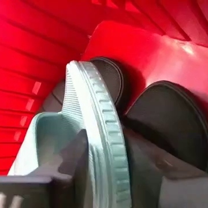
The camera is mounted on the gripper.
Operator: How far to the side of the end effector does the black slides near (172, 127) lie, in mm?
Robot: right: 65mm
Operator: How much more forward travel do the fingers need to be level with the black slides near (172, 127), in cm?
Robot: 5.4cm
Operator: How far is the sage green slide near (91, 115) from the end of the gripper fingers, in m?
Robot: 0.019m
